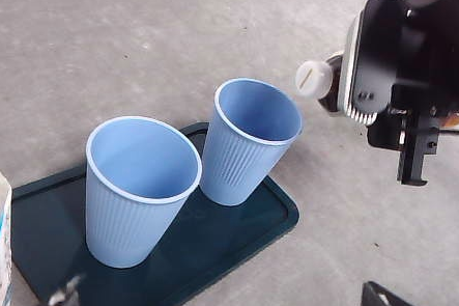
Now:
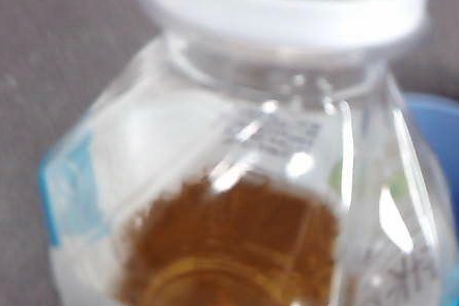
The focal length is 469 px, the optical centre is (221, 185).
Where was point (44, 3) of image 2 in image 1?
out of view
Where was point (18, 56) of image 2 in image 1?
out of view
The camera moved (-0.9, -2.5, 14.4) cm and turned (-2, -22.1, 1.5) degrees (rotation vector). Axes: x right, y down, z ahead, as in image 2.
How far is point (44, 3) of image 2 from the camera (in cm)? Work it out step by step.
Match in image 1: out of view, so can't triangulate
Estimated depth: about 44.4 cm
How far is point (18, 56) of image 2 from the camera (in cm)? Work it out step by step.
Match in image 1: out of view, so can't triangulate
Estimated depth: about 39.7 cm
